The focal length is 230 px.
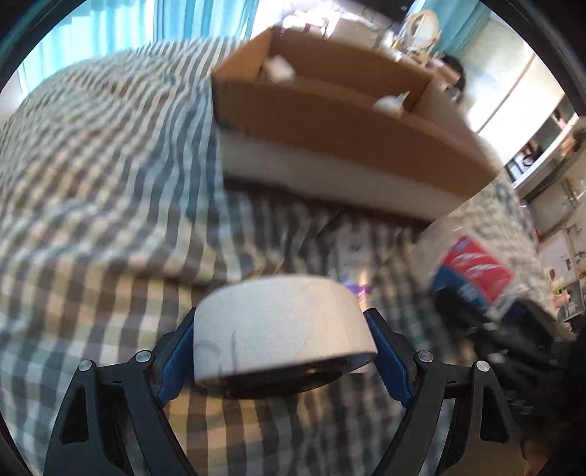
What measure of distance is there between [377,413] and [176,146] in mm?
284

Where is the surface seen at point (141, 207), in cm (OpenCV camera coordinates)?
(-10.5, -3.2, 13.9)

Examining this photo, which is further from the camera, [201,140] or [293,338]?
[201,140]

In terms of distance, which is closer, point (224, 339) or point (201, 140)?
point (224, 339)

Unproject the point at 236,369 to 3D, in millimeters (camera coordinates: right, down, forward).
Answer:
(-15, 38, 65)

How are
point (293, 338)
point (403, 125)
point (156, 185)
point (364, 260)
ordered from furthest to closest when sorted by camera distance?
point (364, 260), point (156, 185), point (403, 125), point (293, 338)

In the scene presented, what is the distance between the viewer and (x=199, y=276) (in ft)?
0.414

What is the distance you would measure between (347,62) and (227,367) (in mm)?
316

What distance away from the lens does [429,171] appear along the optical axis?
129 millimetres

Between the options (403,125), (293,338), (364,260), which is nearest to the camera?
(293,338)

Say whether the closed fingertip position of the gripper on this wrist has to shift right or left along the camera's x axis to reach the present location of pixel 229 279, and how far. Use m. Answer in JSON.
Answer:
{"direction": "left", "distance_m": 0.034}

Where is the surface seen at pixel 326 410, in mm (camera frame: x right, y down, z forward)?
(29, 109, 125)

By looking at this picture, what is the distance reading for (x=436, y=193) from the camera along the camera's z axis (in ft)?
0.484

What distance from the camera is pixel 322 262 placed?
18.1cm

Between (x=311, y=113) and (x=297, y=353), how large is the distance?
115 mm

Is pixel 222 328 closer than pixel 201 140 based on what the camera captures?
Yes

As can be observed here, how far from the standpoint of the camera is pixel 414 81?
19.4 cm

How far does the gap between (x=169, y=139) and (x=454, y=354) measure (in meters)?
0.321

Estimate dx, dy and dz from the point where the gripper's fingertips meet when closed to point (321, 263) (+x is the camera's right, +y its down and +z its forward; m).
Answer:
(0.030, -0.025, 0.050)

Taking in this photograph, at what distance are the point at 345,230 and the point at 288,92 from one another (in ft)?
0.411

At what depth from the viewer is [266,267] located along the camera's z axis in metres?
0.158

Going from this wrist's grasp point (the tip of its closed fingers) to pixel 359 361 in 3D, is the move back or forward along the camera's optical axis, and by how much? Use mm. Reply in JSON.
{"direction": "back", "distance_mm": 48}

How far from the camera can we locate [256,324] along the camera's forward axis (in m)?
0.072

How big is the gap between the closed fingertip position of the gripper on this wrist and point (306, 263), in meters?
0.057

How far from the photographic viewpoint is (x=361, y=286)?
0.551 ft

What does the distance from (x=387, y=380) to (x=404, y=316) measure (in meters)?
0.110

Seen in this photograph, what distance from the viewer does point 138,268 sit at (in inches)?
4.01
